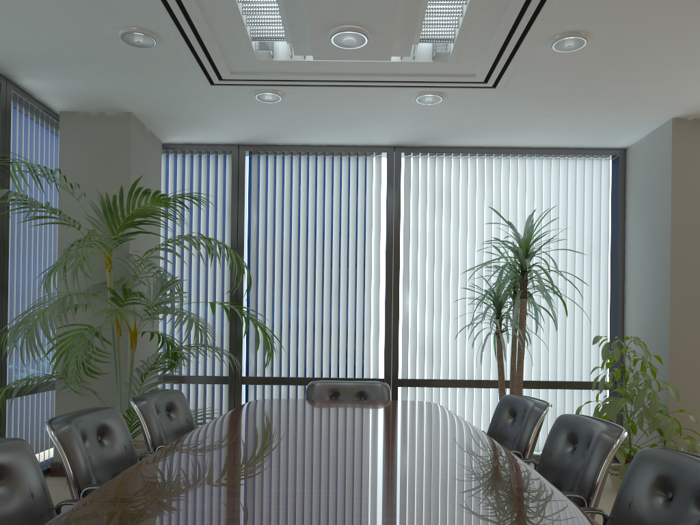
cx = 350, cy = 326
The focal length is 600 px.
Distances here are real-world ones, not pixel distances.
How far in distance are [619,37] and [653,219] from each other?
2.08 m

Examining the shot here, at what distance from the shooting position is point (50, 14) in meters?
3.46

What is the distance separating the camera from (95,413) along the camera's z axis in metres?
2.83

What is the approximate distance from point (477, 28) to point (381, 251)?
2687 mm

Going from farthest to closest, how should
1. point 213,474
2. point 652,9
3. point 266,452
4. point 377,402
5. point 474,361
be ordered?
point 474,361 → point 377,402 → point 652,9 → point 266,452 → point 213,474

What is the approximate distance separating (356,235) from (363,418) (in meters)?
2.94

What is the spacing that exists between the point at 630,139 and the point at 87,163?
189 inches

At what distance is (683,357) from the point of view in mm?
4976

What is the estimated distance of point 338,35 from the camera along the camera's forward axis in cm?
323

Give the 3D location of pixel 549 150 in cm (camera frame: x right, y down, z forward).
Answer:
(193, -170, 584)

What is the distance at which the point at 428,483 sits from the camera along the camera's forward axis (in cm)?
199

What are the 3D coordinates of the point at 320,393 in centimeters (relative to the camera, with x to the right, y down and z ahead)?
(-22, 51, 457)

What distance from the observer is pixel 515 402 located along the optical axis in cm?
369

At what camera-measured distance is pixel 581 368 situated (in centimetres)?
592

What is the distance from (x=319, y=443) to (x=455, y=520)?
1.14 meters

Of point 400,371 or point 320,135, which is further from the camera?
point 400,371

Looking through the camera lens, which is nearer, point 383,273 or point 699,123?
point 699,123

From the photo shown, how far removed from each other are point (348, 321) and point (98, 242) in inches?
102

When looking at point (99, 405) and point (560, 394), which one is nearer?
point (99, 405)

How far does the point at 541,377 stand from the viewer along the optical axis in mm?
5960

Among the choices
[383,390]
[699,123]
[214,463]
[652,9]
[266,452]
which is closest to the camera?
[214,463]

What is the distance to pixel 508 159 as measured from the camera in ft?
19.5

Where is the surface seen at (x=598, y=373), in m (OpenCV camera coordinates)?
(2.44, 0.46, 5.91)
